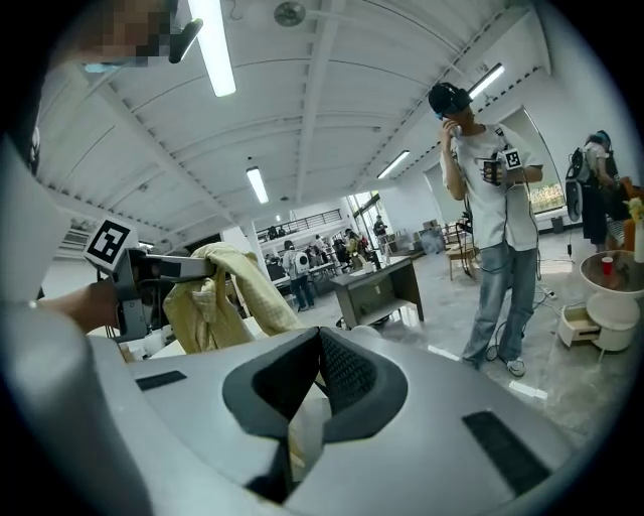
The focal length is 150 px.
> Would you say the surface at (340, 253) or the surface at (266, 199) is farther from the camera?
the surface at (340, 253)
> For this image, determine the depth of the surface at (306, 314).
roughly 9.3 ft
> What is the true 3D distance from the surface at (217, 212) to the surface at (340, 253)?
roughly 10.2 ft
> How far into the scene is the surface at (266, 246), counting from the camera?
roughly 13.9 ft
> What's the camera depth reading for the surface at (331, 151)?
roughly 8.1 ft
